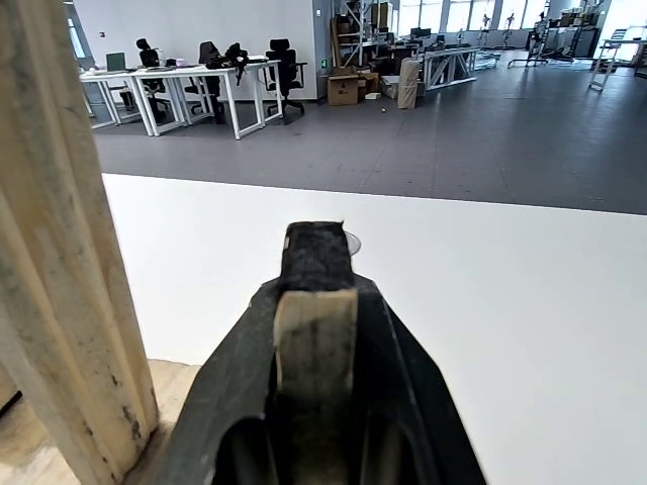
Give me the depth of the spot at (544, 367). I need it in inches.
Roughly 8 in.
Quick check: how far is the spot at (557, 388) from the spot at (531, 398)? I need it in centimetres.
Roughly 2 cm.
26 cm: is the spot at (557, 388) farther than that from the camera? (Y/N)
N.
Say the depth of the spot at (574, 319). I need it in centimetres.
Roughly 23 cm.
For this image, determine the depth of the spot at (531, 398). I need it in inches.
Roughly 7 in.
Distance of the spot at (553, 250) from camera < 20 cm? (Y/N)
N.
